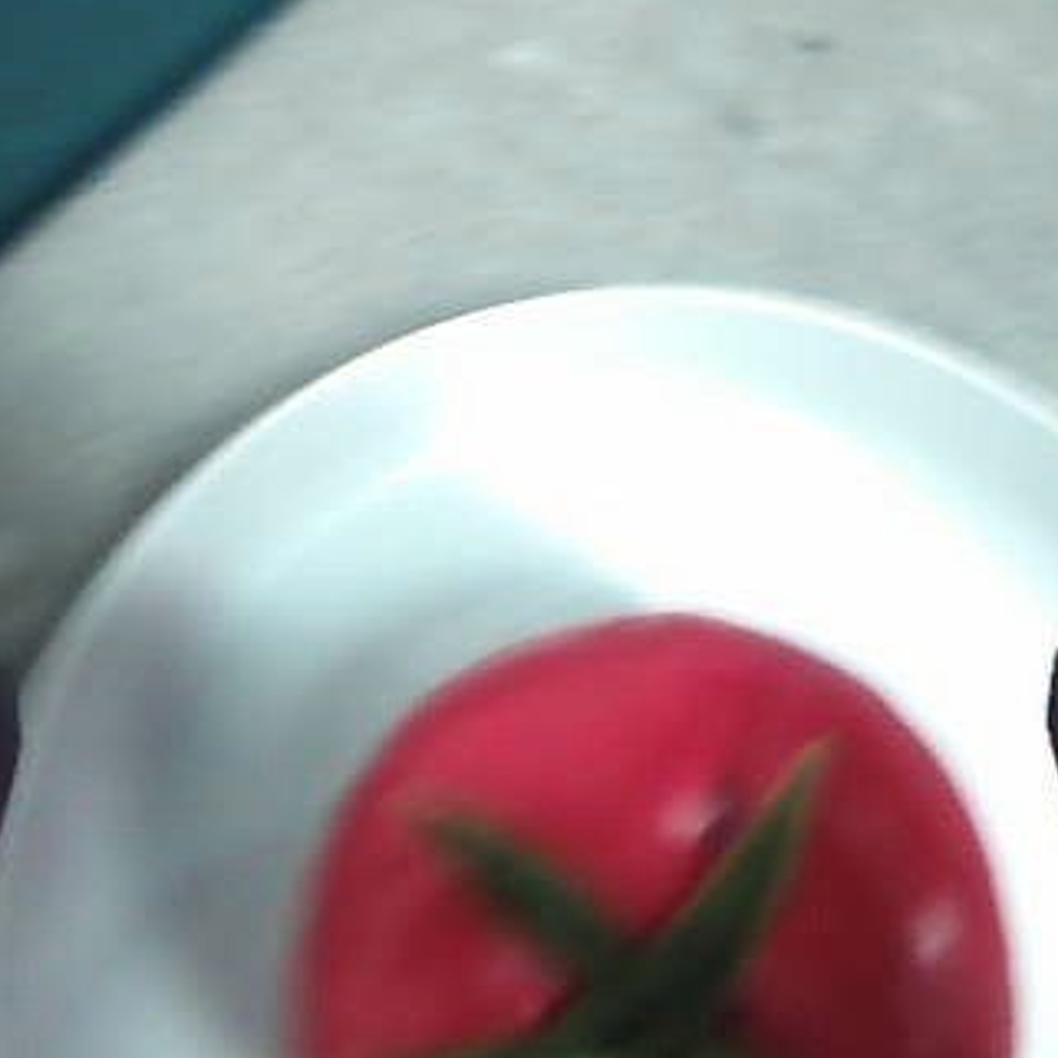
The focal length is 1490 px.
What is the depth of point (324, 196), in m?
0.252
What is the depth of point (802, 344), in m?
0.233
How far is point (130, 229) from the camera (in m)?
0.244
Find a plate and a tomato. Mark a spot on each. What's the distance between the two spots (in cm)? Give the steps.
Plate: at (548, 463), depth ≈ 23.0 cm
Tomato: at (654, 888), depth ≈ 15.0 cm
Difference in the image plane ≈ 3.7 cm
Depth difference = 23.0 - 15.0 = 8.0 cm
Straight-line distance = sqrt(difference in the image plane^2 + depth difference^2) = sqrt(3.7^2 + 8.0^2) = 8.8 cm
